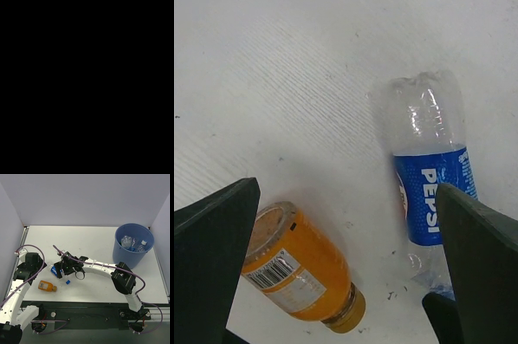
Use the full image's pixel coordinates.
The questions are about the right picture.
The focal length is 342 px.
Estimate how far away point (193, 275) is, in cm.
9.1
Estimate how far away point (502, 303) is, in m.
0.085
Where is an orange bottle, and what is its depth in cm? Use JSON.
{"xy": [299, 270], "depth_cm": 23.9}
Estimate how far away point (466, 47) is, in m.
0.329
